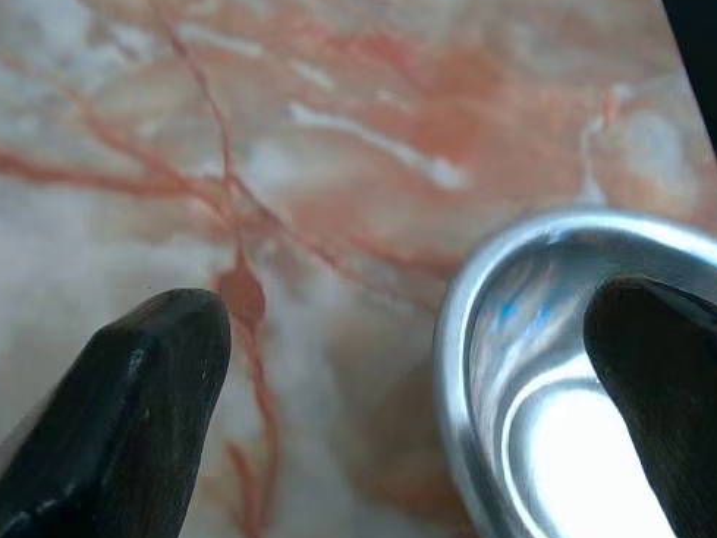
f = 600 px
1. Which one is more distant from the lens: the surface at (371, 459) or the surface at (222, 269)? Answer in a sentence.
Of the two, the surface at (371, 459) and the surface at (222, 269), the farther is the surface at (222, 269).
2. Which one is more distant from the lens: the surface at (474, 377) or the surface at (252, 62)? Answer in a sentence.
Of the two, the surface at (474, 377) and the surface at (252, 62), the farther is the surface at (252, 62).
3. Which one is more distant from the lens: the surface at (273, 364) or the surface at (195, 415)? Answer in a sentence.
Of the two, the surface at (273, 364) and the surface at (195, 415), the farther is the surface at (273, 364).
4. Depth to the surface at (640, 8), please. I need it in millimeters. Answer in a sentence.
The picture puts the surface at (640, 8) at a depth of 369 millimeters.
5. How far does the surface at (252, 62) sit from the surface at (474, 377)? I need it in millimeters. Answer in a sentence.
The surface at (474, 377) and the surface at (252, 62) are 167 millimeters apart.
6. Next, the distance between the surface at (195, 415) and the surface at (222, 269). I need it in millimeters. Answer in a sentence.
Between the surface at (195, 415) and the surface at (222, 269), the distance is 96 millimeters.
7. Judging from the image, how far is the surface at (273, 364) from the surface at (371, 459)? I need it in millimeters. Answer in a sentence.
The vector from the surface at (273, 364) to the surface at (371, 459) has a length of 37 millimeters.
